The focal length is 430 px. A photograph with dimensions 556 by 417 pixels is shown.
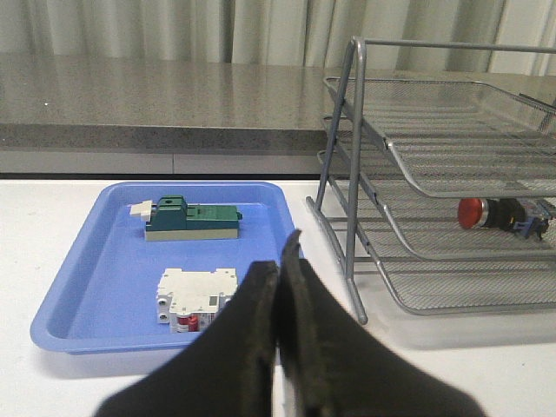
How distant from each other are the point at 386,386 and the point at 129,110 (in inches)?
28.62

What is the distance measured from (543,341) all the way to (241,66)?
0.89 m

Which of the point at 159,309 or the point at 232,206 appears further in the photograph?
the point at 232,206

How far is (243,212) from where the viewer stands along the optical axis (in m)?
0.62

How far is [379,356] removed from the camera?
0.07 metres

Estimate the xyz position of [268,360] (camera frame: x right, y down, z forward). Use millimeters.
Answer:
(-2, 26, 66)

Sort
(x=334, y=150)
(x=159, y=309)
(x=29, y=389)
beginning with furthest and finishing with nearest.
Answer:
(x=334, y=150) → (x=159, y=309) → (x=29, y=389)

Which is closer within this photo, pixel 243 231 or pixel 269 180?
pixel 243 231

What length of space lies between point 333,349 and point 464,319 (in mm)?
447

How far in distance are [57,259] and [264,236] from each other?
24.7cm

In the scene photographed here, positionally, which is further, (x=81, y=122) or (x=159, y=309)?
(x=81, y=122)

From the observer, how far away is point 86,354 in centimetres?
38.1

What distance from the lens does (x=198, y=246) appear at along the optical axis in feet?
1.76

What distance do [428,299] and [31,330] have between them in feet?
1.16

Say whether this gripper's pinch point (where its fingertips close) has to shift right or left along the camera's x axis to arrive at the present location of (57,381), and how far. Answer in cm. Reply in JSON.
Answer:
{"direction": "left", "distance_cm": 18.1}

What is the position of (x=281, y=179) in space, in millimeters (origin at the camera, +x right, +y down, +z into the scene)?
(4, -20, 739)

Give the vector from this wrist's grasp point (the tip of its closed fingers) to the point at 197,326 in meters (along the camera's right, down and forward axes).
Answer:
(-0.073, 0.090, 0.276)

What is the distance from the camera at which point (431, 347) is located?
422mm

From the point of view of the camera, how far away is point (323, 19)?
1.11m

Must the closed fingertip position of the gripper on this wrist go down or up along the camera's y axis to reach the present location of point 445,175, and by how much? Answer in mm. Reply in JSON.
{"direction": "up", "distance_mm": 47}

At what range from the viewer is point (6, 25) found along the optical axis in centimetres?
103.7

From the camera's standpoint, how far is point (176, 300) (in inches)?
15.69

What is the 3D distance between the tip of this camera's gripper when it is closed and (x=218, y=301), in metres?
0.30

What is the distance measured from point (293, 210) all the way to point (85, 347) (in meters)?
0.35

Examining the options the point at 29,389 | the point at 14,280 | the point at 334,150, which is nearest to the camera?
the point at 29,389

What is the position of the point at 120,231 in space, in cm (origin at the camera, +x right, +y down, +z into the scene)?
(-20.3, 5.2, 55.3)

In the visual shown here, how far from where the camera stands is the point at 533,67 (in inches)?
49.01
